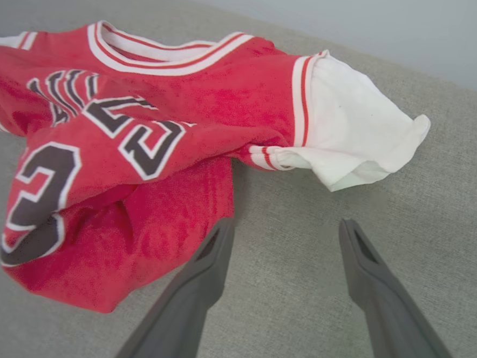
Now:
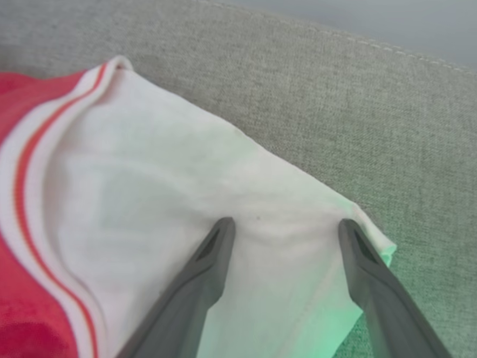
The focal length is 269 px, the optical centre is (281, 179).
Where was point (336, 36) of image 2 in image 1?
[420, 66]
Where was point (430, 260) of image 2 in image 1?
[468, 162]
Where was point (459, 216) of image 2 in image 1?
out of view
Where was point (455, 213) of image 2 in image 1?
out of view
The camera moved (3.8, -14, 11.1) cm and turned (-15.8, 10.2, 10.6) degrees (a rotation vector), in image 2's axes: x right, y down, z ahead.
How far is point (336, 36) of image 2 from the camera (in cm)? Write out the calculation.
Match in image 1: (420, 66)
Lens distortion: small
With the camera's turn undone = (420, 66) rotated by (15.8, -10.2, -10.6) degrees = (351, -46)
Parallax in y = -46 - 36 = -82 px
Pixels from centre = -46 - 179 = -225 px
Depth = (focal length × move down - pixels from centre × move ahead) / parallax = (269 × (-14) - (-225) × 11.1) / (-82) = (-3766 - (-2497.5)) / (-82) = -1268.5 / (-82) = 15.5 cm
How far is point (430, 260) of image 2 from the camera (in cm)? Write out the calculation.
Match in image 1: (468, 162)
Lens distortion: small
With the camera's turn undone = (468, 162) rotated by (15.8, -10.2, -10.6) degrees = (402, 60)
Parallax in y = 60 - 260 = -200 px
Pixels from centre = 60 - 179 = -119 px
Depth = (focal length × move down - pixels from centre × move ahead) / parallax = (269 × (-14) - (-119) × 11.1) / (-200) = (-3766 - (-1320.9)) / (-200) = -2445.1 / (-200) = 12.2 cm
